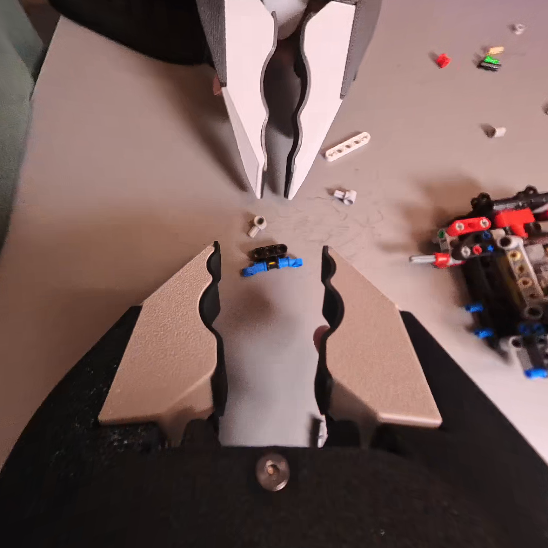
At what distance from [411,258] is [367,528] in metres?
0.158

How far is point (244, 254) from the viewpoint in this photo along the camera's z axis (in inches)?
7.49

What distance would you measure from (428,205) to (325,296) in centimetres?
14.0

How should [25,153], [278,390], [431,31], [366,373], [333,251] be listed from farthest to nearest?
[431,31], [25,153], [278,390], [333,251], [366,373]

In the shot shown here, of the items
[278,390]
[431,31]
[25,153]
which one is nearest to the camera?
[278,390]

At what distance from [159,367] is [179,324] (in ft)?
0.051

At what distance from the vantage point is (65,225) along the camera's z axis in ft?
0.632

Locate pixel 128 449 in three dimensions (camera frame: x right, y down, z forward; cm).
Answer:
(-2.9, 3.5, 5.6)

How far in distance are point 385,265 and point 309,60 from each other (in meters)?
0.128

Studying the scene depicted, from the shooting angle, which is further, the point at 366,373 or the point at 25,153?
the point at 25,153

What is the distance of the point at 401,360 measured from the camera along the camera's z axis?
7.4cm

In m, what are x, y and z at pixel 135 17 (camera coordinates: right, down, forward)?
(-0.110, -0.205, 0.225)

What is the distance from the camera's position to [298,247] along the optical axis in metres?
0.192

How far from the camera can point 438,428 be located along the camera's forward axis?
6.0 cm

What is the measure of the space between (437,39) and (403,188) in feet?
0.521

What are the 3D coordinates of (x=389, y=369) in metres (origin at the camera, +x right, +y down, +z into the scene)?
(0.030, 0.024, 0.072)

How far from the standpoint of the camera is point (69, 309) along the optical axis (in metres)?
0.177

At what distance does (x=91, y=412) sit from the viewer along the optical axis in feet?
0.204

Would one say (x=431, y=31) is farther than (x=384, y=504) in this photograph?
Yes

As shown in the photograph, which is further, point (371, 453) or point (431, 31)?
point (431, 31)

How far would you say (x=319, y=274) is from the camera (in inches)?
7.38

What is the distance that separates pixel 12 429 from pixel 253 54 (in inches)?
9.46

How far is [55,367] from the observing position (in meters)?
0.167
